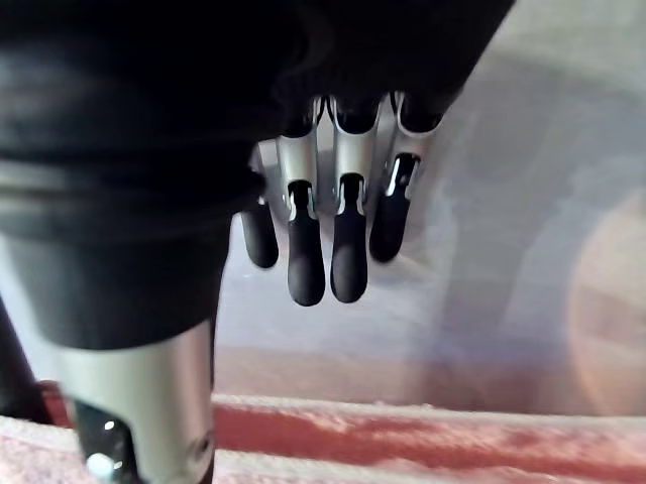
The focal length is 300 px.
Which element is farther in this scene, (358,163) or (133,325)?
(358,163)

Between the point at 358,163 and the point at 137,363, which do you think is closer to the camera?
the point at 137,363

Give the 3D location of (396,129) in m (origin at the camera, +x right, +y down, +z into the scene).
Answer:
(0.031, -0.048, 0.117)

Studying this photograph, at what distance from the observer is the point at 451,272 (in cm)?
14.6

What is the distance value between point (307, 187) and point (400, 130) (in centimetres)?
4.4

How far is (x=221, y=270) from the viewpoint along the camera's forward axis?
0.067 meters

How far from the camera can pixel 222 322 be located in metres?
0.169

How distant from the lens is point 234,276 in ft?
0.523

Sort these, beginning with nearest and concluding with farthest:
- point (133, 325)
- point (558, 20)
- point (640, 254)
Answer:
point (133, 325), point (558, 20), point (640, 254)

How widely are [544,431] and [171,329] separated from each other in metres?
0.165

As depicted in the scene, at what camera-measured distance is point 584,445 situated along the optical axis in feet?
0.429

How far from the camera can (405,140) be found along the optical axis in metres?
0.116

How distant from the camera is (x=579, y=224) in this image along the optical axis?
13.3 centimetres

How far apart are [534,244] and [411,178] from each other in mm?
67

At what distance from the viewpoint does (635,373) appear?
0.154 metres

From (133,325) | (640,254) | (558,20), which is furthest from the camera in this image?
(640,254)

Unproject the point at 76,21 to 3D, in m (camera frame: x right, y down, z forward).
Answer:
(-0.027, -0.026, 0.033)

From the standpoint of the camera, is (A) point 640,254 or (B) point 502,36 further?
(A) point 640,254

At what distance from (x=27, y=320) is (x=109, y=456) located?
185mm

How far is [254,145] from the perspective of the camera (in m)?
0.061

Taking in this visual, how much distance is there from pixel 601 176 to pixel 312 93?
0.132m

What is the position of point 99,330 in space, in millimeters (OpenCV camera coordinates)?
(-38, 14, 54)
